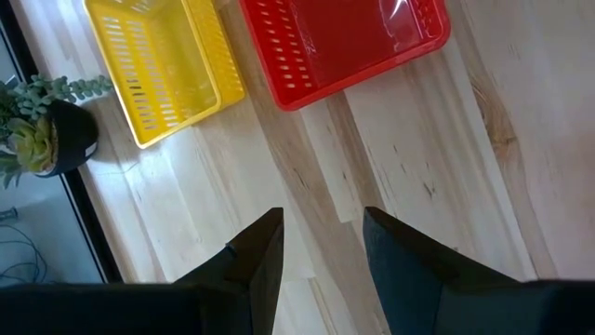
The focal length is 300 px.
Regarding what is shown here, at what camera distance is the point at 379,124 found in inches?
9.76

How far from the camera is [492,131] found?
0.707 ft

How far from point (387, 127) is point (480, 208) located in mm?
94

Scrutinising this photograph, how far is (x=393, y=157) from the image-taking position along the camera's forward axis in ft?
0.81

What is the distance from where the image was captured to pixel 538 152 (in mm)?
206

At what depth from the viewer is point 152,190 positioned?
0.38 meters

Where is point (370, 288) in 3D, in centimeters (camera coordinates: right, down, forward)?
(6.6, 10.9, 27.9)

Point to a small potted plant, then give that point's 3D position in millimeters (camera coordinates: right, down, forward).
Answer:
(42, 131), at (-293, -44, 338)

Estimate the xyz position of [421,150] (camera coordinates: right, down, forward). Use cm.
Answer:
(9.6, -1.6, 23.8)

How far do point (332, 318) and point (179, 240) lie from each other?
0.21 metres

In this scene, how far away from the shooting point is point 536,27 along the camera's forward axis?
19.4cm

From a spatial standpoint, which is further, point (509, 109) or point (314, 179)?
point (314, 179)

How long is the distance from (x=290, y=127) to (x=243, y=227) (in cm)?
12.5

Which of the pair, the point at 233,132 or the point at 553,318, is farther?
the point at 233,132

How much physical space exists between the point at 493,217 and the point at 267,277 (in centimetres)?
21.6

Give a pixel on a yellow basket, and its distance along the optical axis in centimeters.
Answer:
(163,65), 32.6 centimeters

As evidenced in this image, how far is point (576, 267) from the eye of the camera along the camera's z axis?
20.9 cm

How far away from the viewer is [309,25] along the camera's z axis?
0.830 ft

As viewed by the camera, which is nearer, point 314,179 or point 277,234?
point 277,234
